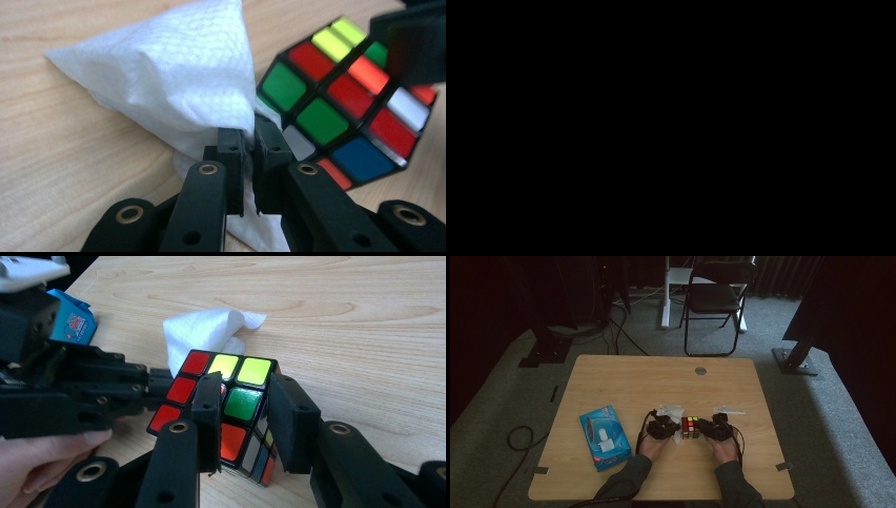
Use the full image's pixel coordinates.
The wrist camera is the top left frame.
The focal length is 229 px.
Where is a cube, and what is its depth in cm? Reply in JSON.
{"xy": [319, 120], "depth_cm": 9.6}
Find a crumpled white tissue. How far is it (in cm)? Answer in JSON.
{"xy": [174, 79], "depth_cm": 7.0}
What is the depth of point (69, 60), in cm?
9.8
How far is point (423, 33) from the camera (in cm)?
7.9
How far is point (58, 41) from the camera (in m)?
0.125
